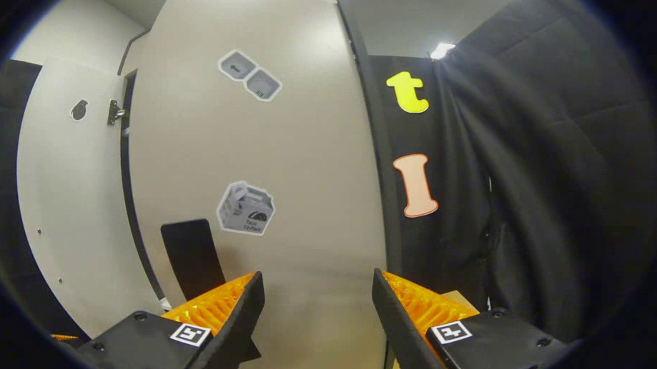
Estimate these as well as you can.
How much more remote from the camera is the surface at x=429, y=198 than the surface at x=362, y=73, in cm? Roughly is fine.
69
Estimate the camera's range to the surface at x=510, y=178. Measure in cm. Roughly is fine.
71
Depth reading at the surface at x=341, y=135, in cm? Roughly is fine.
25
How far apart, point to point, are the surface at x=341, y=135 and the surface at x=510, y=178, in cm? Roughly is fine.
86
